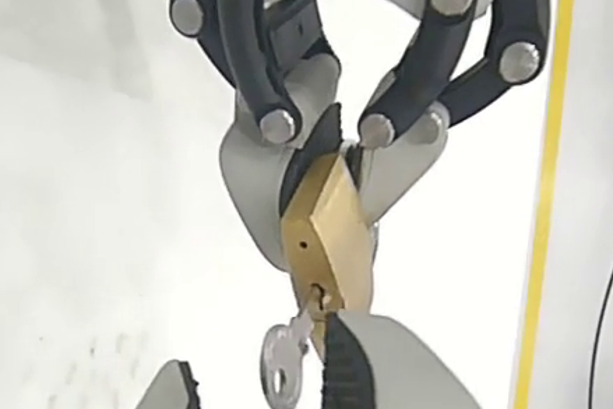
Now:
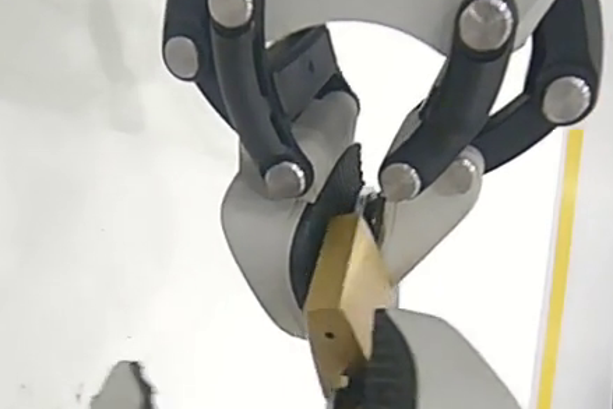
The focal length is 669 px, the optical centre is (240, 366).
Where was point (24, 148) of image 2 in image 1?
[42, 112]
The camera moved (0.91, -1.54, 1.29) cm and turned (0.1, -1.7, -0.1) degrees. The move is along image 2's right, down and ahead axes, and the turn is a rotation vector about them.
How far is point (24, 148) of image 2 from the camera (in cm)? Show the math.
Match in image 1: (42, 112)
Lens distortion: small
Corrected for the turn = (42, 112) rotated by (-0.1, 1.7, 0.1) degrees = (64, 115)
Shift in x = 64 - 24 = 40 px
Pixels from centre = 64 - 240 = -176 px
Depth = (focal length * move right - pixels from centre * move ahead) / shift = (669 * 0.91 - (-176) * 1.29) / 40 = (608.79 - (-227.04)) / 40 = 835.83 / 40 = 20.9 cm
